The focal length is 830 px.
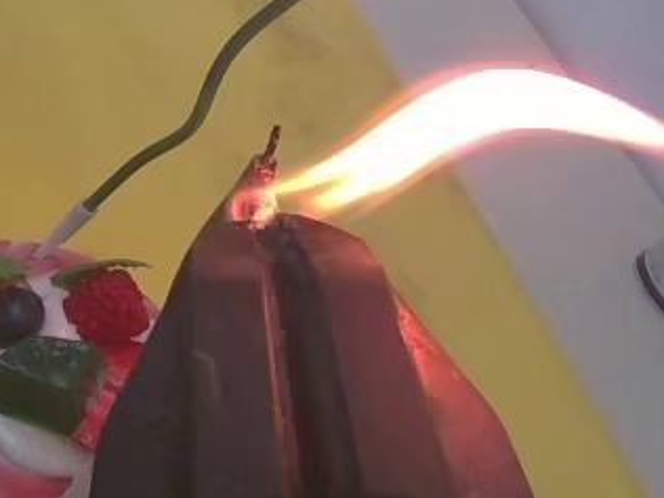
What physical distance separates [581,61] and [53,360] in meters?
0.65

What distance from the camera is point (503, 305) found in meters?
0.46

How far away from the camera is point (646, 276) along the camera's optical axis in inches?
22.85

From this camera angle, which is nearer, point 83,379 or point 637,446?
point 83,379

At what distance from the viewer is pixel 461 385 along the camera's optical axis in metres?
0.07

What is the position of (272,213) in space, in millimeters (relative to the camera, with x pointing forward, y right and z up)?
(98, -7, 4)

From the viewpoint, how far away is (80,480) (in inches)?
7.02

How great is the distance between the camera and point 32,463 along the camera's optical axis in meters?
0.17

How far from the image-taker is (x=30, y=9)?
14.52 inches

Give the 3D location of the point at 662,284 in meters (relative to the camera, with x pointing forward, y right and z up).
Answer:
(0.571, 0.206, -0.021)

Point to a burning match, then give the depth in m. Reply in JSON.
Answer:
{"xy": [261, 175], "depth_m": 0.117}

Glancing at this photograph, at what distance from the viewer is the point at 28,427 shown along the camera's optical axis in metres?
0.17

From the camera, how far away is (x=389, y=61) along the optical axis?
1.743 ft

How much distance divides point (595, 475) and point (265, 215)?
37.0cm

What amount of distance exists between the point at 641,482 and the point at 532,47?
1.261ft

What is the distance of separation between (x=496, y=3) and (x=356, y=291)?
71.2cm
